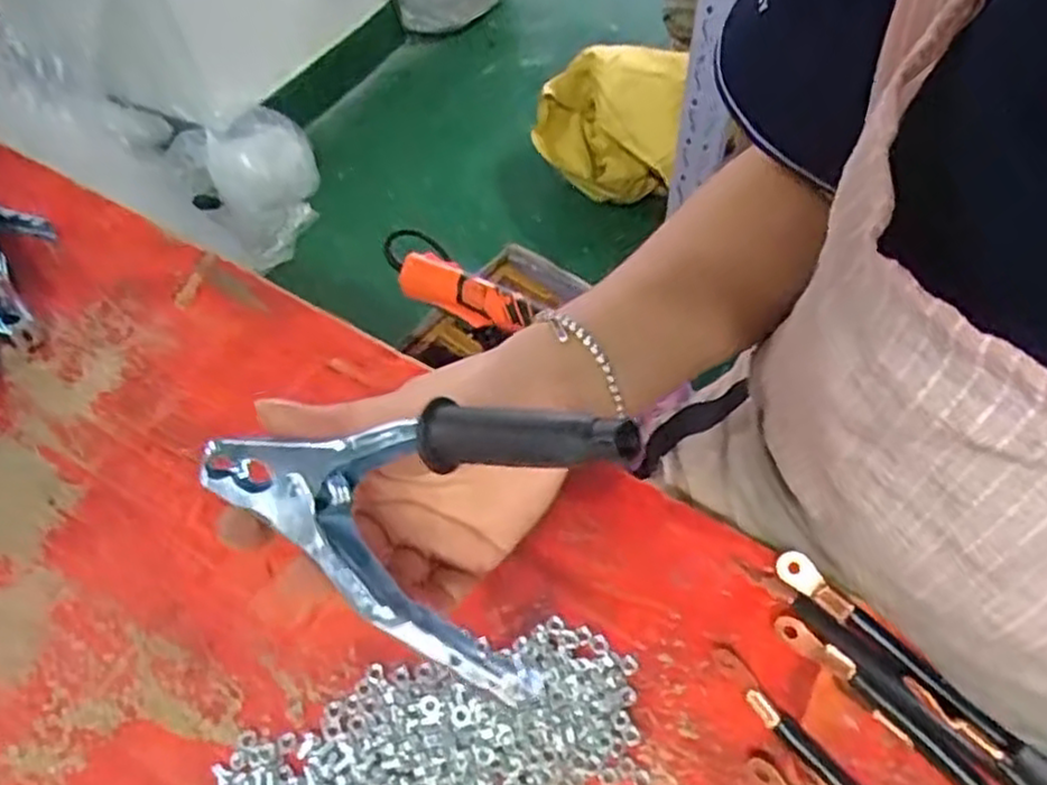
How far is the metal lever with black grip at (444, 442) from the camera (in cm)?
24.0
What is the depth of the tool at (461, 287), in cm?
79.0
